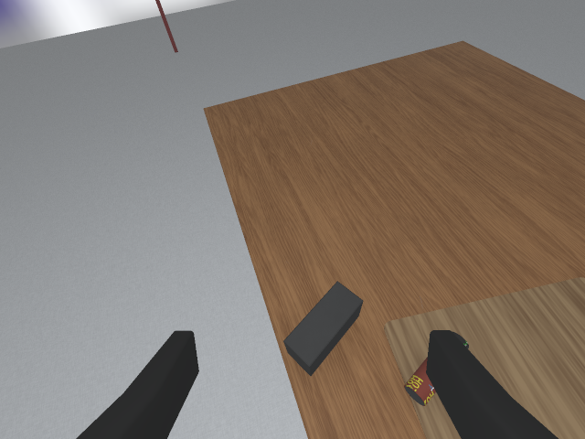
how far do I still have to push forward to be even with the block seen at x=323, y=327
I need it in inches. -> 5.8 inches
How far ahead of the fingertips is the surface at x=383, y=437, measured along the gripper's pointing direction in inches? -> 4.4 inches
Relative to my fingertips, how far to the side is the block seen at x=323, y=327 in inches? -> 0.6 inches to the right
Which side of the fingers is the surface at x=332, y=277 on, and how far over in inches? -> 1.2 inches to the right
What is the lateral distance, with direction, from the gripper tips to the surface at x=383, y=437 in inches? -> 2.6 inches to the right
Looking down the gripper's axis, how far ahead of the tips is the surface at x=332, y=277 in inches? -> 9.1 inches
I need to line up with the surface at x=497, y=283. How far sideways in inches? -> 8.4 inches to the right
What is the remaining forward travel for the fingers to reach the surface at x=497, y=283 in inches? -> 8.6 inches
